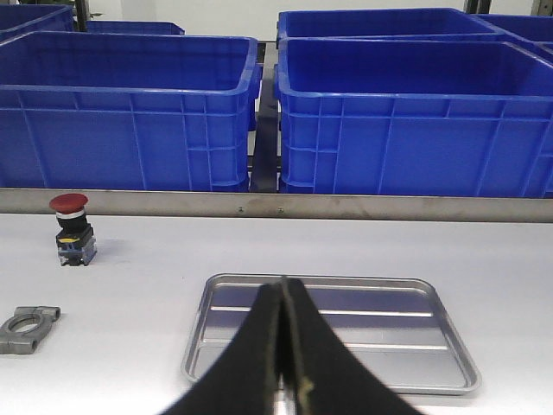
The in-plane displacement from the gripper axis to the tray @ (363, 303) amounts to 85 mm right and 172 mm down.
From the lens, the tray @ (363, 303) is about 418 mm away.
